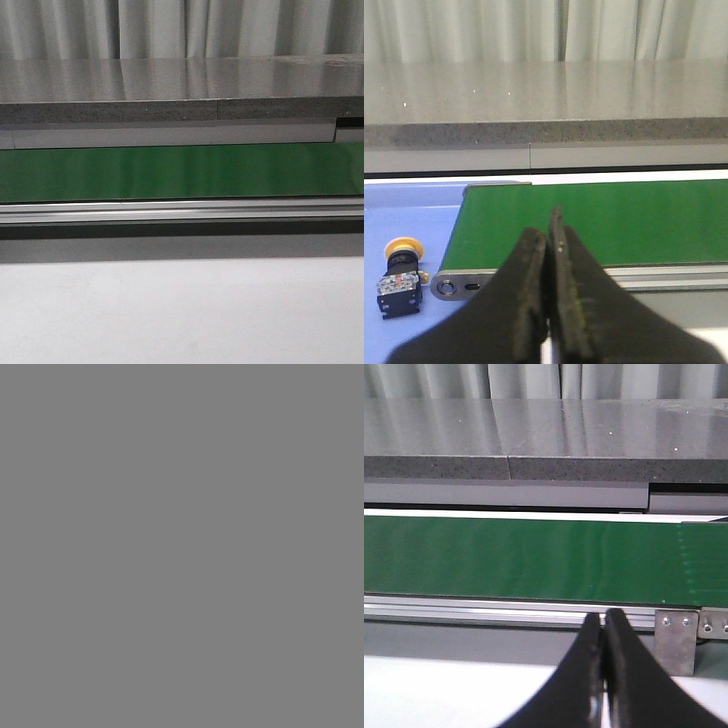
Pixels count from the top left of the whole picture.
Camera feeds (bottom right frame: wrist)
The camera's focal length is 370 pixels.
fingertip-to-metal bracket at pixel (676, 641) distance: 8.0 in.
